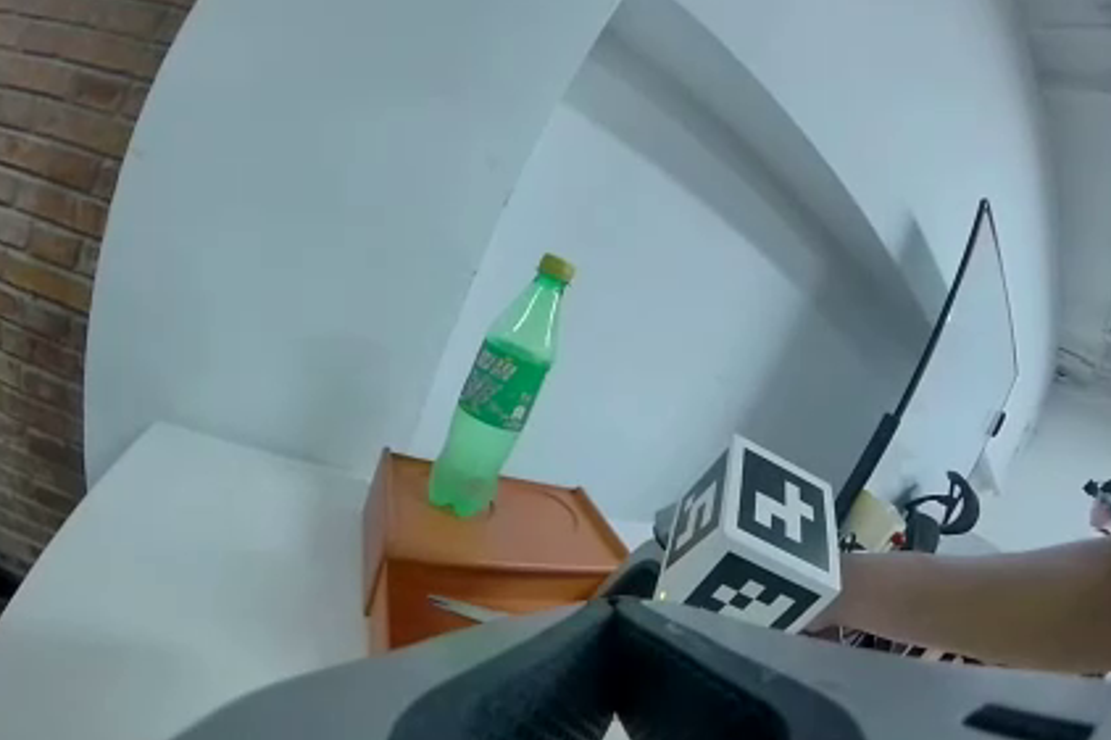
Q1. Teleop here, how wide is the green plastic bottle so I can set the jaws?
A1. The green plastic bottle has a width of 55mm.

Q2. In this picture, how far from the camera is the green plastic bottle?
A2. From the lens, the green plastic bottle is about 304mm away.

